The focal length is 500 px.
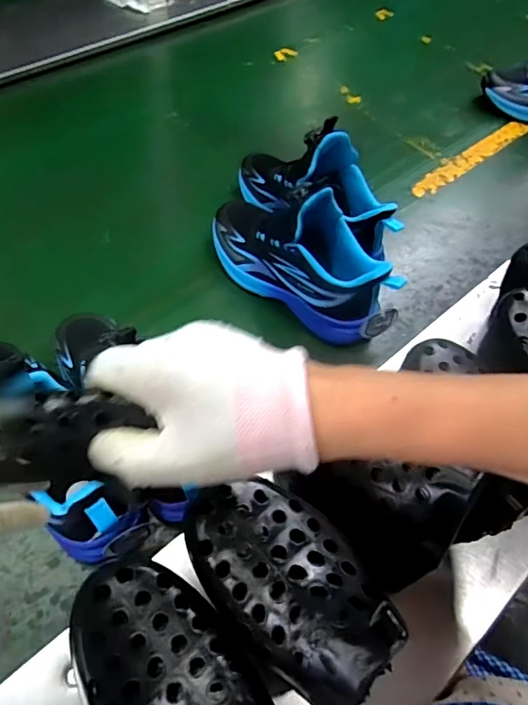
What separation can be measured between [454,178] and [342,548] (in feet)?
2.293

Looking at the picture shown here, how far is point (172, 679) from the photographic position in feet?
0.885

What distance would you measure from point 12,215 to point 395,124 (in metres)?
0.663

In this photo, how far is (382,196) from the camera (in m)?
0.796

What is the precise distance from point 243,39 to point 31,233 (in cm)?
62.9

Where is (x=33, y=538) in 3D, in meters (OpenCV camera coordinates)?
(-0.216, 0.174, 0.471)

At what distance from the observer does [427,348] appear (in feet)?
1.442

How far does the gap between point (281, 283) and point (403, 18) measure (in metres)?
0.905

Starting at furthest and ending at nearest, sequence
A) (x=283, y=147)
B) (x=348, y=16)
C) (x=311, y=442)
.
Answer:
(x=348, y=16) → (x=283, y=147) → (x=311, y=442)

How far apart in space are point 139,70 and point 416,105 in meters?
0.528

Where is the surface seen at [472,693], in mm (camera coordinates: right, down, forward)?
(166, 272, 400)

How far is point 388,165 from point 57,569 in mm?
748

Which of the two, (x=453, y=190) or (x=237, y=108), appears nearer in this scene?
(x=453, y=190)

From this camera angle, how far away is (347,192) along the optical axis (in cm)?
65.8

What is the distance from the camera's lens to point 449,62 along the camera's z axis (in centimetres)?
104.2

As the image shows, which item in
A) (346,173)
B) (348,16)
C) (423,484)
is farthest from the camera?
(348,16)

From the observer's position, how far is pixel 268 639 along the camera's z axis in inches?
10.84

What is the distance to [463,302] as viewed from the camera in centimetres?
64.9

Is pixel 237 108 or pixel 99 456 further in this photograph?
pixel 237 108

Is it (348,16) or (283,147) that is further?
(348,16)

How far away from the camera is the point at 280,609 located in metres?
0.275

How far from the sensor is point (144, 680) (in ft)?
0.893

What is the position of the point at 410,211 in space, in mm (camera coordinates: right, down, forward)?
(226, -217, 774)
